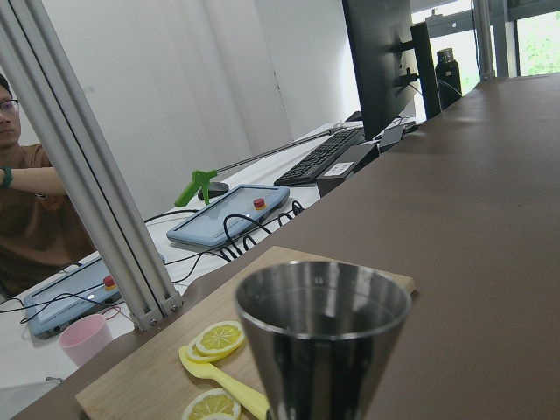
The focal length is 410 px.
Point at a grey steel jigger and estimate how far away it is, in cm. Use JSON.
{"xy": [321, 323], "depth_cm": 12.3}
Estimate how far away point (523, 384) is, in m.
0.331
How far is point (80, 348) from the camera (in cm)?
61.9
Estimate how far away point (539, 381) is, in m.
0.330
